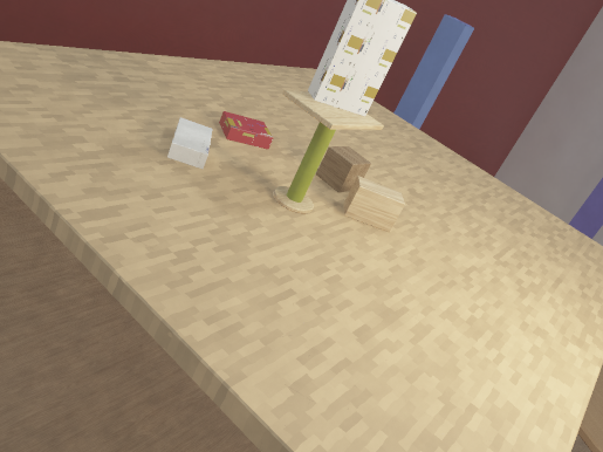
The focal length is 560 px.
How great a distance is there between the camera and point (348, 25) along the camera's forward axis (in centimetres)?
77.5

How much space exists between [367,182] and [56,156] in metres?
0.480

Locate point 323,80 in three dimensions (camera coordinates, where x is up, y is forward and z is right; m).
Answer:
(0.212, 0.813, 0.033)

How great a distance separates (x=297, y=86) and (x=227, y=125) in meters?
0.539

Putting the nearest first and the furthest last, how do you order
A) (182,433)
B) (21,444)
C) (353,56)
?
1. (353,56)
2. (21,444)
3. (182,433)

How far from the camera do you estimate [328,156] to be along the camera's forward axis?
1.029 meters

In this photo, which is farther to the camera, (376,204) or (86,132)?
(376,204)

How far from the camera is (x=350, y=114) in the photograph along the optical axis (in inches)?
33.37

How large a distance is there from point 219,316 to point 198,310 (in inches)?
0.93

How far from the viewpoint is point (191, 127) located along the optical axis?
0.936m

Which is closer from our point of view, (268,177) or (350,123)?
(350,123)

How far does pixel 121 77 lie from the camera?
3.486 feet

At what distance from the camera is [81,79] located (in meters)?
0.986

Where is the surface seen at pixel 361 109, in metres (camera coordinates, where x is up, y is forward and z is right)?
(0.179, 0.858, 0.092)

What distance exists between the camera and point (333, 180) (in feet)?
3.378

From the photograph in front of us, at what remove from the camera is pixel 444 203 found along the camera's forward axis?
1.211m

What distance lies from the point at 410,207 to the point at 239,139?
1.179 ft
